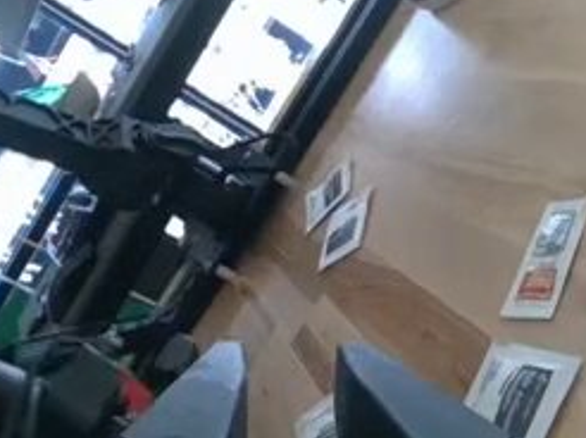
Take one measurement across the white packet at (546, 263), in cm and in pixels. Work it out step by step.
True size ~ 5.8 cm
Edges: (526, 317), (570, 201)
Apparent size = sqrt((570 - 526)**2 + (317 - 201)**2) = 124 px
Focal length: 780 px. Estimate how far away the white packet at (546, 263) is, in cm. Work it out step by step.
Distance from the camera = focal length * true size / apparent size = 780 * 5.8 / 124 = 36.5 cm
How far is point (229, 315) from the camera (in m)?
0.686
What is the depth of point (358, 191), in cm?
57.8
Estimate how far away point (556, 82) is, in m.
0.416
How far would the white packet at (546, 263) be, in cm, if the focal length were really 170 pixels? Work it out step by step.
Distance from the camera = focal length * true size / apparent size = 170 * 5.8 / 124 = 8.0 cm
